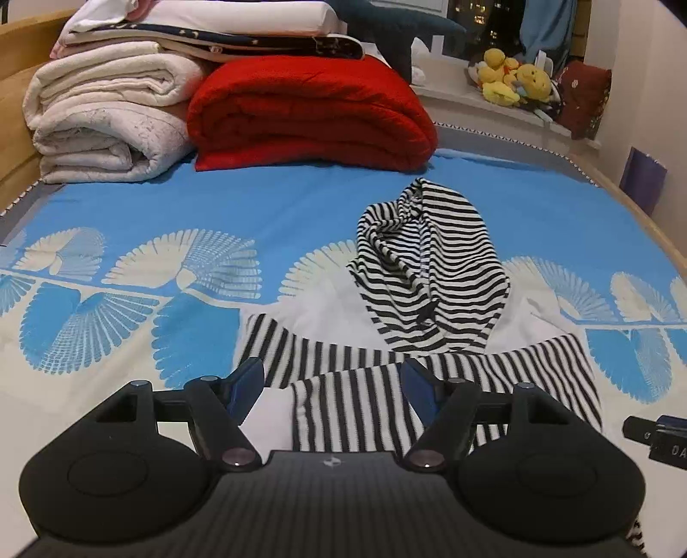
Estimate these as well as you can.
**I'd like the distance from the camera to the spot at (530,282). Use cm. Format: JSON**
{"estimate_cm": 45.7}

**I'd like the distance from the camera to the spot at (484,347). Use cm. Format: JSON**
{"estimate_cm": 36.1}

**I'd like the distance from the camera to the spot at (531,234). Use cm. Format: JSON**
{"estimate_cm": 56.5}

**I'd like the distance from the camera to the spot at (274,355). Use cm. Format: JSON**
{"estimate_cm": 32.9}

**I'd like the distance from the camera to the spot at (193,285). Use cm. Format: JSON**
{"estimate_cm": 40.4}

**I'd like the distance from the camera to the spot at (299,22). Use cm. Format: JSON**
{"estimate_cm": 52.5}

